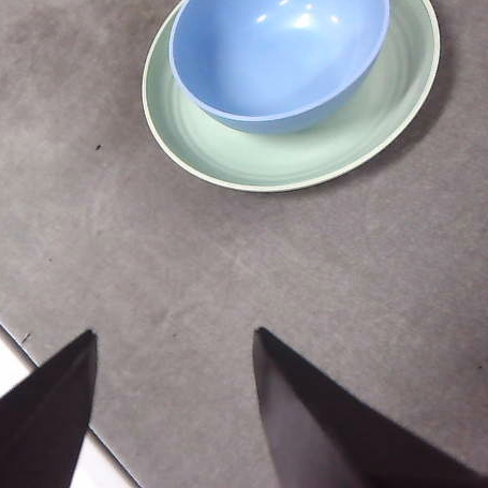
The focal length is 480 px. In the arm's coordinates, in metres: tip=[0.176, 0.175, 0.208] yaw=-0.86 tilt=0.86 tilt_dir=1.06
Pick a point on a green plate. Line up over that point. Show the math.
Green plate: at (230, 158)
Where the gripper would land: (290, 405)
Offset right in the image ≈ -0.025 m
Offset up in the image ≈ 0.165 m
Image right, in the arm's axes = (cos(yaw), sin(yaw)) = (cos(-0.86), sin(-0.86)) = (0.652, -0.758)
Image up, in the arm's axes = (-sin(yaw), cos(yaw)) = (0.758, 0.652)
Move = offset right * image right + offset up * image up = -0.025 * (0.652, -0.758) + 0.165 * (0.758, 0.652) = (0.109, 0.127) m
Goal = tip + move = (0.176, 0.175) + (0.109, 0.127) = (0.285, 0.302) m
Distance to move = sqrt(0.109^2 + 0.127^2) = 0.167 m
Already lined up (within 0.02 m)? 0.167 >= 0.02, so no
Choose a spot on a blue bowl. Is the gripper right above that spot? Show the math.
Blue bowl: at (272, 50)
Where the gripper would land: (290, 405)
Offset right in the image ≈ 0.013 m, ignoring height (the point only appears left of the landing spot because of the viewpoint)
Offset up in the image ≈ 0.248 m
Image right, in the arm's axes = (cos(yaw), sin(yaw)) = (cos(-0.86), sin(-0.86)) = (0.652, -0.758)
Image up, in the arm's axes = (-sin(yaw), cos(yaw)) = (0.758, 0.652)
Move = offset right * image right + offset up * image up = 0.013 * (0.652, -0.758) + 0.248 * (0.758, 0.652) = (0.196, 0.152) m
Goal = tip + move = (0.176, 0.175) + (0.196, 0.152) = (0.372, 0.327) m
Distance to move = sqrt(0.196^2 + 0.152^2) = 0.248 m
Lined up (within 0.02 m)? 0.248 >= 0.02, so no
